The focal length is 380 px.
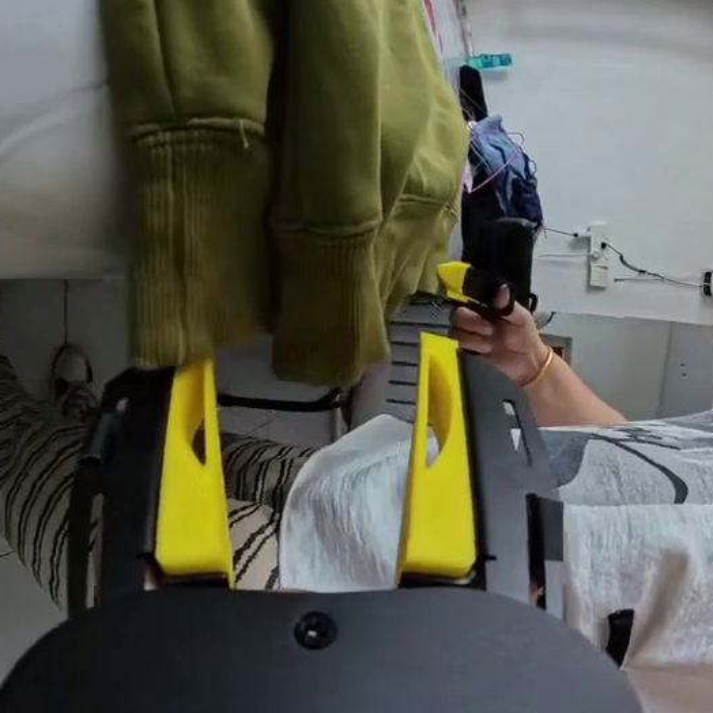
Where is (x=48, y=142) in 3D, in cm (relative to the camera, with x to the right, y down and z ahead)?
(-8.2, -5.7, 7.0)

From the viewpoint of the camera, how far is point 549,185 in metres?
1.73

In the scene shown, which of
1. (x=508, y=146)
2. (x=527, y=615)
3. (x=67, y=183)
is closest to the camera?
(x=527, y=615)

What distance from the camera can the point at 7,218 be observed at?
0.235 ft

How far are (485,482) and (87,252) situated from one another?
0.447 ft

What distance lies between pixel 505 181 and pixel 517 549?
136.4cm

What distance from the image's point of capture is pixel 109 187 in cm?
9.6

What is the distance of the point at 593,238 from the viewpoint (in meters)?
1.69

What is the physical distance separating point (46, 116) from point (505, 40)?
2486 mm

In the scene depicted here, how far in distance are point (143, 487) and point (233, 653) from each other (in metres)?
0.04

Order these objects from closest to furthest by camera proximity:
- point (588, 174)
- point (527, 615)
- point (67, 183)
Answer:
point (527, 615)
point (67, 183)
point (588, 174)

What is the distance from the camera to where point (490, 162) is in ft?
3.75

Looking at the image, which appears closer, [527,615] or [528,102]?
[527,615]

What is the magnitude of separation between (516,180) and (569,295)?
0.89 metres

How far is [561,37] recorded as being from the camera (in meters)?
1.49

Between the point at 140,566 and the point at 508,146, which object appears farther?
the point at 508,146

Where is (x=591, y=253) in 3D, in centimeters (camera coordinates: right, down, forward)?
(120.9, -50.3, 171.4)

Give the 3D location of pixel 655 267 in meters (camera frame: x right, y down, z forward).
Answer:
(1.550, -0.429, 1.603)

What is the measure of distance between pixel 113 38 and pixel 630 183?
7.378 feet

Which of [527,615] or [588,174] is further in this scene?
[588,174]

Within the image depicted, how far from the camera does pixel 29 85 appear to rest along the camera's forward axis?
0.187ft

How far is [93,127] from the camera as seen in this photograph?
0.264ft

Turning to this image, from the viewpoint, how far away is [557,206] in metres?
1.74
